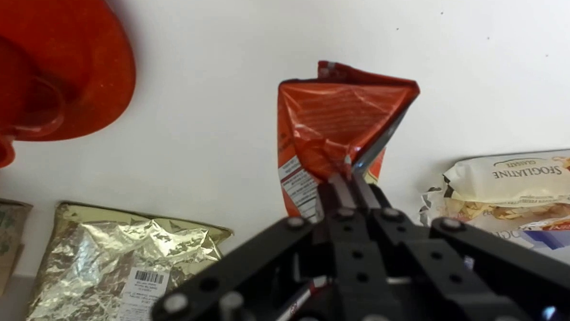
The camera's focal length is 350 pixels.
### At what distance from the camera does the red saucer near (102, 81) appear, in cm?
I'd estimate 30.1 centimeters.

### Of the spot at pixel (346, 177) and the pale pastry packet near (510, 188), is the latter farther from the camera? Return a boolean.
true

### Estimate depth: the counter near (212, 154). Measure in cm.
It's roughly 42.3 centimeters from the lens.

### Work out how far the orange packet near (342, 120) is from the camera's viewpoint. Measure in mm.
Close to 156 millimeters.

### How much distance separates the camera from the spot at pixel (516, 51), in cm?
It's 30.6 centimeters away.

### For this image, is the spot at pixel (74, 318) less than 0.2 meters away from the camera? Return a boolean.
false

